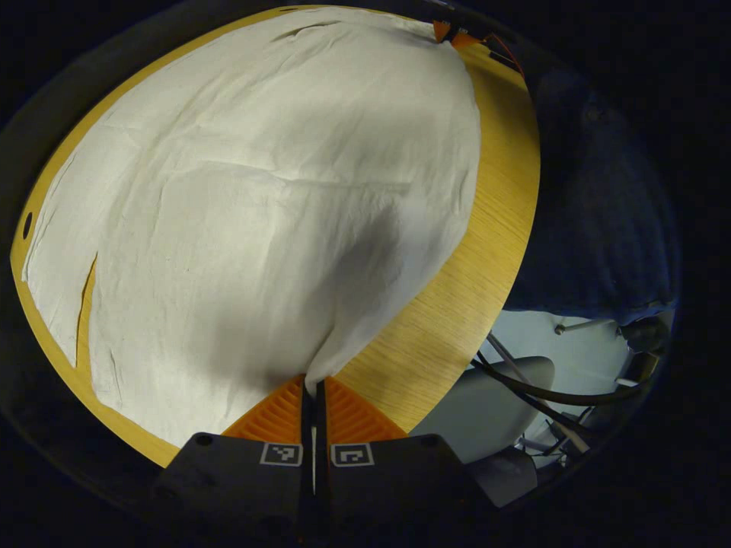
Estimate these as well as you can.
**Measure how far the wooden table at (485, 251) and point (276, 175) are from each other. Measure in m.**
Roughly 0.130 metres

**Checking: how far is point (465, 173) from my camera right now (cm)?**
Roughly 13.0 centimetres

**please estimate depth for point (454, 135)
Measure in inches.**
Roughly 5.1 inches

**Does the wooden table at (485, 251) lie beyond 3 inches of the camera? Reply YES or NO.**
YES

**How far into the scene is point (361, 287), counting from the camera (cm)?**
Roughly 12.6 centimetres

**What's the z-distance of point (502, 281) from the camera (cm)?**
Roughly 13.1 centimetres

